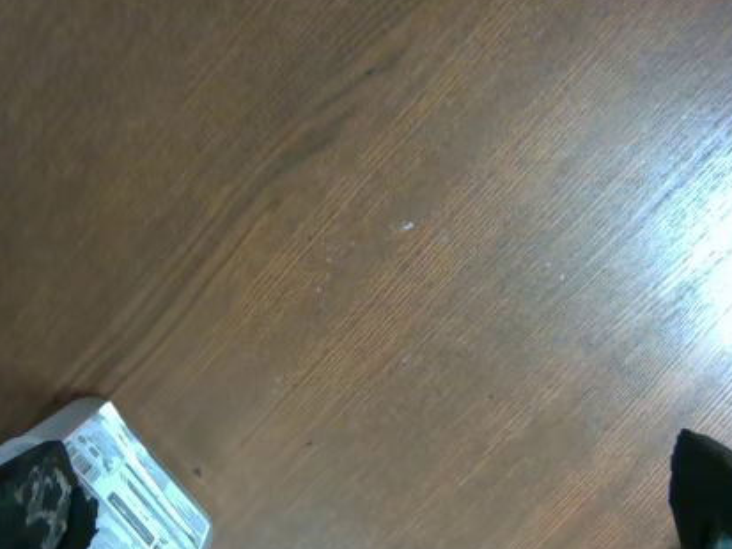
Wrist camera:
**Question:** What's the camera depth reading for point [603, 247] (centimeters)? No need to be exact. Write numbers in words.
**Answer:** Thirty-one centimetres

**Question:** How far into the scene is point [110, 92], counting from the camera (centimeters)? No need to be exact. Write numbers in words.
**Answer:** Twenty-nine centimetres

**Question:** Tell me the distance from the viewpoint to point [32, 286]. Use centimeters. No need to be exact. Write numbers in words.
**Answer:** Thirty-one centimetres

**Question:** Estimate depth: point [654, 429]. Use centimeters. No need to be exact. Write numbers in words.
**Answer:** Thirty-three centimetres

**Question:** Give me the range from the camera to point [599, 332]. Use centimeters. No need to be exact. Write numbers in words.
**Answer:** Thirty-two centimetres

